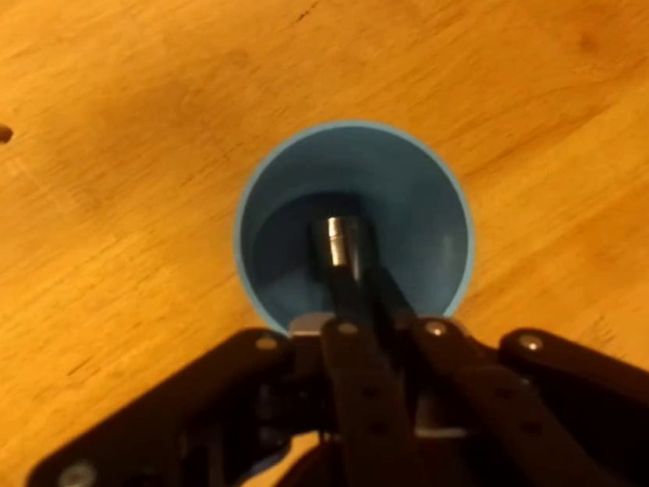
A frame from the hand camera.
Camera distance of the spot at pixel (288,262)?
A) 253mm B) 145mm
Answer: A
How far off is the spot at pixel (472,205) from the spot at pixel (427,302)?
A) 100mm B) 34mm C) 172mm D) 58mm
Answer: A
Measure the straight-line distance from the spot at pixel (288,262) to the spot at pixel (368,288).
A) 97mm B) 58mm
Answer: A
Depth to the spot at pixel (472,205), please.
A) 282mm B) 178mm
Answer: A
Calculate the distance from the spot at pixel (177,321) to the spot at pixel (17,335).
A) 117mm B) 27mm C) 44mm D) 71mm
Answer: D
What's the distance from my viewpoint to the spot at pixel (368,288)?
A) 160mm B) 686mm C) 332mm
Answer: A
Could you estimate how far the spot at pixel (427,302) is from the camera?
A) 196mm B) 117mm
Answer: A
